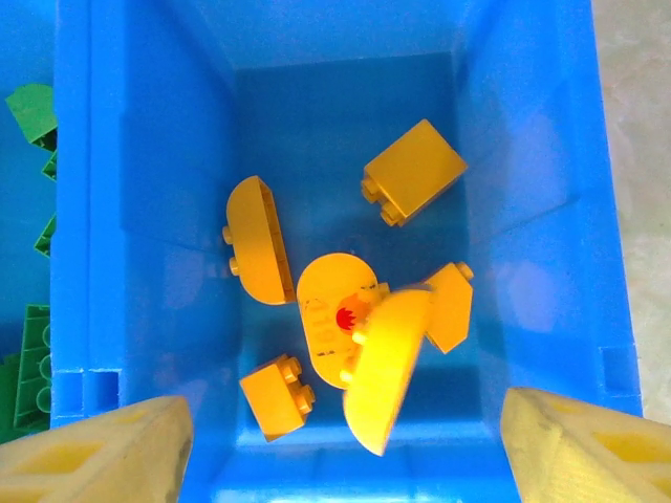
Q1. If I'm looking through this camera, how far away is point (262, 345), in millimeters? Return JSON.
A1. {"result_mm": 222}

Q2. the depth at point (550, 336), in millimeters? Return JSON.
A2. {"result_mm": 133}

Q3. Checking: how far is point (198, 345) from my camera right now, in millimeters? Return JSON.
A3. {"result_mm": 168}

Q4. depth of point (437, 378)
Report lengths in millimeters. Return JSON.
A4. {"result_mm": 216}

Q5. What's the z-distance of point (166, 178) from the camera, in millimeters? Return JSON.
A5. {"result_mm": 149}

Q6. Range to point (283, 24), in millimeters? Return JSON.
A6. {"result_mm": 198}

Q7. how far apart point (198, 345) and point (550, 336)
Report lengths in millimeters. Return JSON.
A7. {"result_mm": 133}

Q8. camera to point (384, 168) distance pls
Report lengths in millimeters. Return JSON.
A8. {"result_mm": 196}

